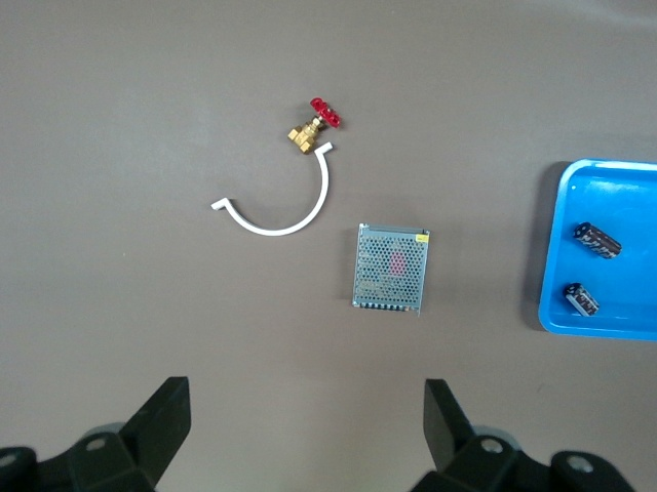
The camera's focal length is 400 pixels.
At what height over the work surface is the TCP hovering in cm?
45.8

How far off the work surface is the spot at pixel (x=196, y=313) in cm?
0.0

